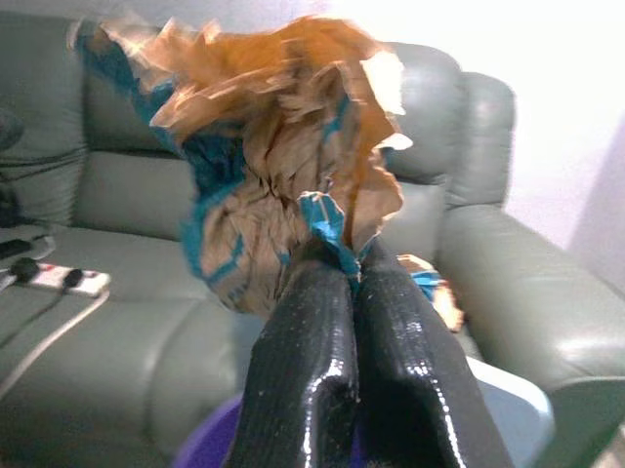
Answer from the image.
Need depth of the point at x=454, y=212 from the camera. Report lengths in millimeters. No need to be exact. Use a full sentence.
The distance from the camera to the point at x=454, y=212 is 992 millimeters.

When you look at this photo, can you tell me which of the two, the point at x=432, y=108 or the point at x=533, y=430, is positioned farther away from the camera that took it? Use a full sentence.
Of the point at x=432, y=108 and the point at x=533, y=430, the one sitting further away is the point at x=432, y=108.

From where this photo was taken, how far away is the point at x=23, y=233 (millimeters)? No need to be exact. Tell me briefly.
The point at x=23, y=233 sits 979 millimeters from the camera.

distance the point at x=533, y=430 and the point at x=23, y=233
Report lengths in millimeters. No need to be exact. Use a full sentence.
The point at x=23, y=233 lies at a distance from the point at x=533, y=430 of about 1121 millimeters.

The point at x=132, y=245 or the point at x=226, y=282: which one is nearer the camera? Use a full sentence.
Between the point at x=132, y=245 and the point at x=226, y=282, the one that comes first in depth is the point at x=226, y=282.

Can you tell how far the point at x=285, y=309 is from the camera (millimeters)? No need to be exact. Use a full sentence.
Looking through the camera, the point at x=285, y=309 is about 64 millimeters away.

